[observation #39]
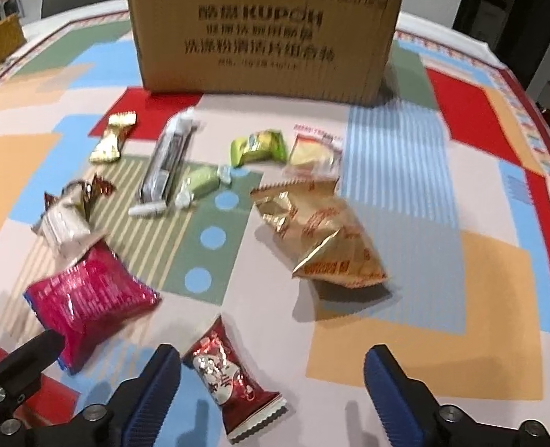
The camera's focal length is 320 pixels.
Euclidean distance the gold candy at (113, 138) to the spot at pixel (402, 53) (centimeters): 41.3
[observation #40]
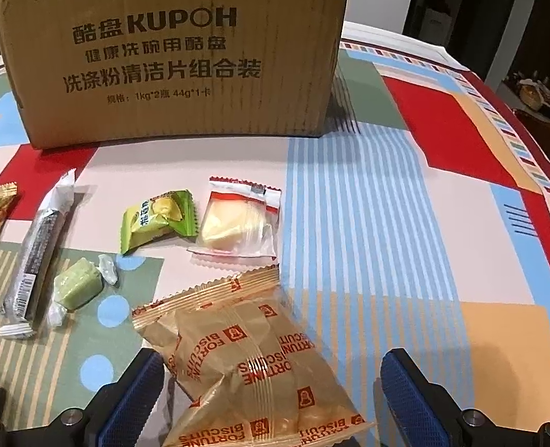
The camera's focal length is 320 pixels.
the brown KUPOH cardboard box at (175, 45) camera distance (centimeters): 16.5
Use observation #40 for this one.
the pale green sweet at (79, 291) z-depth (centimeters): 13.0
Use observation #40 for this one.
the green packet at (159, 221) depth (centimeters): 15.4
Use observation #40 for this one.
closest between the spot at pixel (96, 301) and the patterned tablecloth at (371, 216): spot at pixel (96, 301)
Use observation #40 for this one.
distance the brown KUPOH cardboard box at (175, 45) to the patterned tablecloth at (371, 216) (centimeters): 15.7
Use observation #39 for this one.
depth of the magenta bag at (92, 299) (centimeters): 15.4
